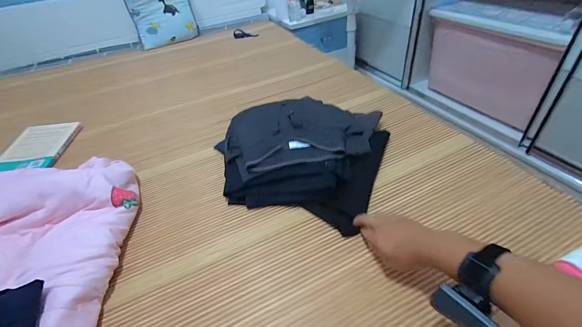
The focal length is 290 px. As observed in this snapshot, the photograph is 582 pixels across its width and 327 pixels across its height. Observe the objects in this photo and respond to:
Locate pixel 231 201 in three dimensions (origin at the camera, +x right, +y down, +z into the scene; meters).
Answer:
(-0.130, 0.082, 0.637)

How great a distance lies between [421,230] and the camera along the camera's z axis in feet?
1.390

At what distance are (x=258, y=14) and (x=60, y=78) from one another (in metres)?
1.089

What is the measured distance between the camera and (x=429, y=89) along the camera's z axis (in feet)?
5.821

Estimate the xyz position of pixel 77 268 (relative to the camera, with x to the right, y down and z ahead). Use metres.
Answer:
(-0.351, 0.173, 0.482)

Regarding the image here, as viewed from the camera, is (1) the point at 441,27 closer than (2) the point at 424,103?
Yes

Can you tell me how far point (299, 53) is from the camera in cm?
144.1

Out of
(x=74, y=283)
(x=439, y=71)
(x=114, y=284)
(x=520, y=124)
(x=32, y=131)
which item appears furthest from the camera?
(x=439, y=71)

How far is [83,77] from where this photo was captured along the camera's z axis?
4.598 feet

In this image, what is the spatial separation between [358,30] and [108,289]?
2.069m

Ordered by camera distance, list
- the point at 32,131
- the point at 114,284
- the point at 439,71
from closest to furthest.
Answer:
the point at 114,284, the point at 32,131, the point at 439,71

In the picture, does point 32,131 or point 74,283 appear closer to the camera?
point 74,283

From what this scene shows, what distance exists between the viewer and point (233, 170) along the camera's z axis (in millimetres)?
658

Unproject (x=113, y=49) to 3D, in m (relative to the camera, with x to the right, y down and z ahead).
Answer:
(-0.927, -0.598, 1.532)

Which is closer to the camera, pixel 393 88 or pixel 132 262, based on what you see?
pixel 132 262

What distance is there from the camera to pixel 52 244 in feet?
1.769

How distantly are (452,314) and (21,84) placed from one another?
5.962 feet

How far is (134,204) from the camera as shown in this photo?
62.6 cm

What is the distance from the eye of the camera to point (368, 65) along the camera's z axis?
6.781ft

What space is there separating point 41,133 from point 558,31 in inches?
71.62

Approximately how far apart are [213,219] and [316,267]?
9.52 inches

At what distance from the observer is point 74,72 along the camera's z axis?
4.661ft

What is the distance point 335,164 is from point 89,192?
0.506m
